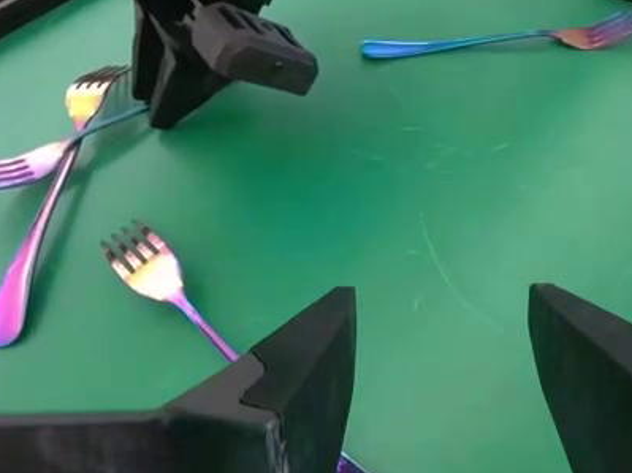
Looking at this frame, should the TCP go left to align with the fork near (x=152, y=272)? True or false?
True.
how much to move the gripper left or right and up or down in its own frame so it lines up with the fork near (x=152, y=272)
Left: 5.0 inches and down: 2.0 inches.
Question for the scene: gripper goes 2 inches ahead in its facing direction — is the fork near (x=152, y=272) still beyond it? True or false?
True.
